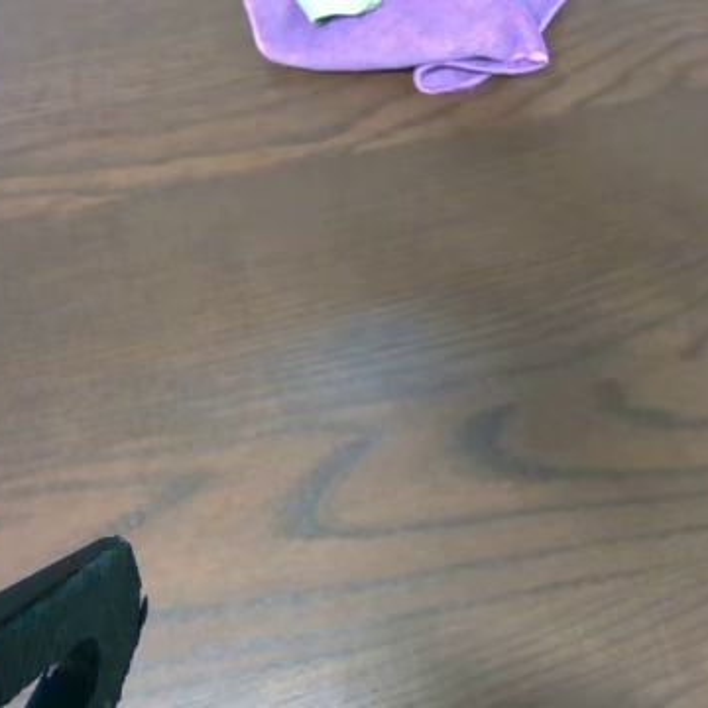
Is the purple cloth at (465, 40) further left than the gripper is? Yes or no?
No

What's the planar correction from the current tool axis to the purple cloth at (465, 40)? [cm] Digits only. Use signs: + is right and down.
(1.3, -8.2)

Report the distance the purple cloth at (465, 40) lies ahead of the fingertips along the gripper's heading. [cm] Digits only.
35.3

